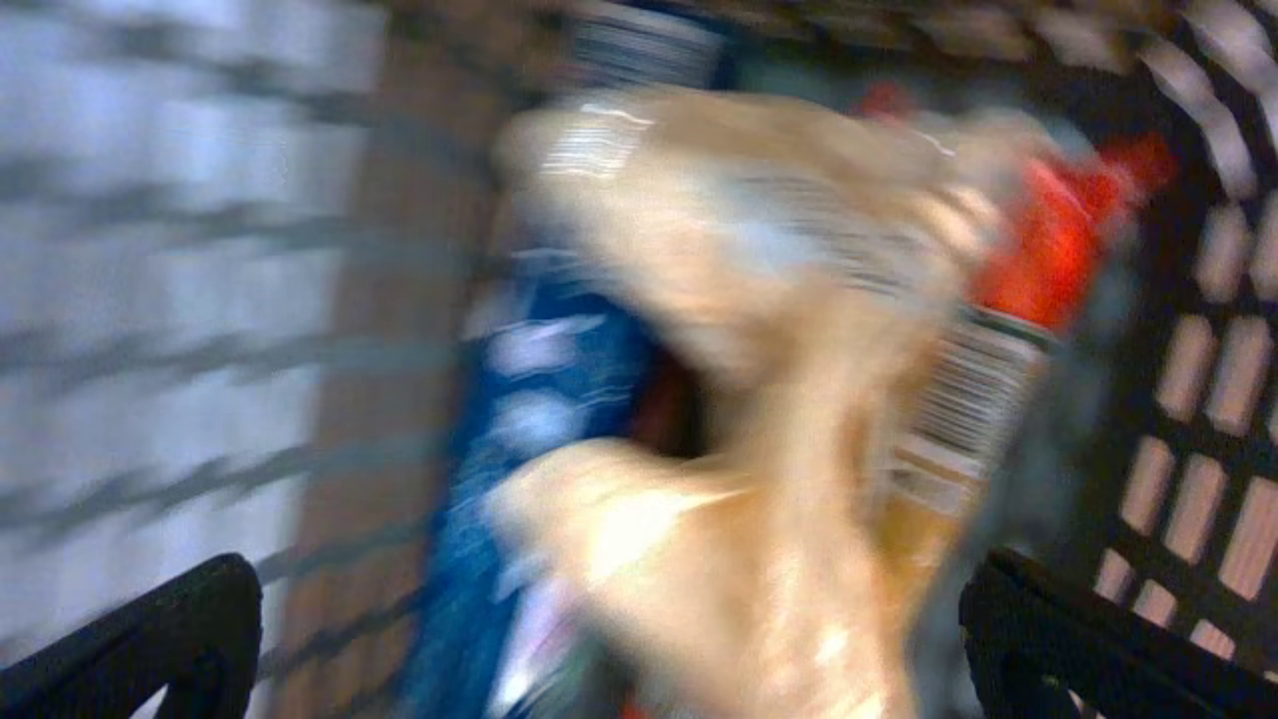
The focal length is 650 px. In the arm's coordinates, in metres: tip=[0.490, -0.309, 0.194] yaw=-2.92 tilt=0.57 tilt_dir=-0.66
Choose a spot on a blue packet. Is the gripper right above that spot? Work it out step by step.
Blue packet: pixel (540, 400)
Where the gripper would land: (760, 477)
Gap right in the image ≈ -0.071 m
Gap up in the image ≈ 0.018 m
Image right, in the arm's axes = (cos(yaw), sin(yaw)) = (cos(-2.92), sin(-2.92)) = (-0.976, -0.220)
Image up, in the arm's axes = (-sin(yaw), cos(yaw)) = (0.220, -0.976)
Move = gap right × image right + gap up × image up = -0.071 × (-0.976, -0.220) + 0.018 × (0.220, -0.976) = (0.073, -0.002) m
Target = tip + move = (0.490, -0.309) + (0.073, -0.002) = (0.563, -0.311) m
Distance to move = √(0.073² + (-0.002)²) = 0.073 m
Lined up (within 0.02 m)? 0.073 ≥ 0.02, so no
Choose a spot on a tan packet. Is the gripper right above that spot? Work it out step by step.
Tan packet: pixel (801, 400)
Where the gripper would land: (760, 477)
Gap right in the image ≈ 0.010 m
Gap up in the image ≈ 0.021 m
Image right, in the arm's axes = (cos(yaw), sin(yaw)) = (cos(-2.92), sin(-2.92)) = (-0.976, -0.220)
Image up, in the arm's axes = (-sin(yaw), cos(yaw)) = (0.220, -0.976)
Move = gap right × image right + gap up × image up = 0.010 × (-0.976, -0.220) + 0.021 × (0.220, -0.976) = (-0.005, -0.023) m
Target = tip + move = (0.490, -0.309) + (-0.005, -0.023) = (0.485, -0.332) m
Distance to move = √((-0.005)² + (-0.023)²) = 0.024 m
Lined up (within 0.02 m)? 0.024 ≥ 0.02, so no
